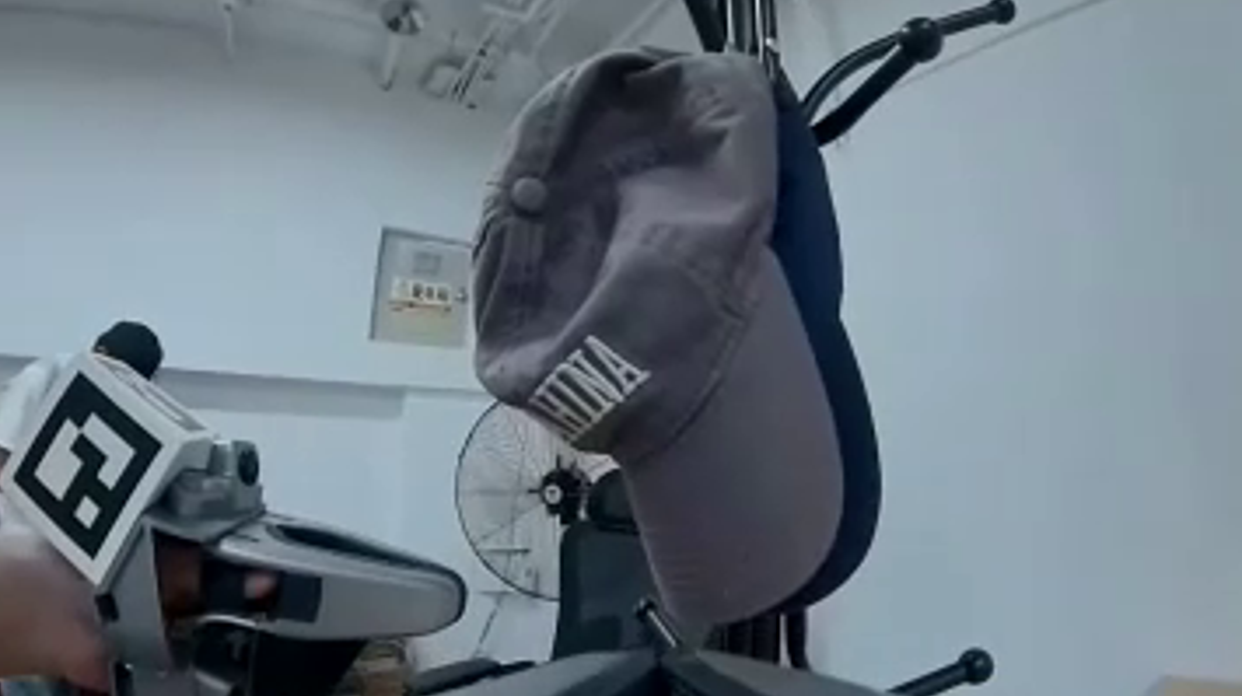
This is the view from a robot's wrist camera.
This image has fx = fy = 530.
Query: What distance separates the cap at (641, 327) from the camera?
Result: Approximately 190 millimetres
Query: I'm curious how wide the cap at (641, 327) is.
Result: Approximately 131 millimetres
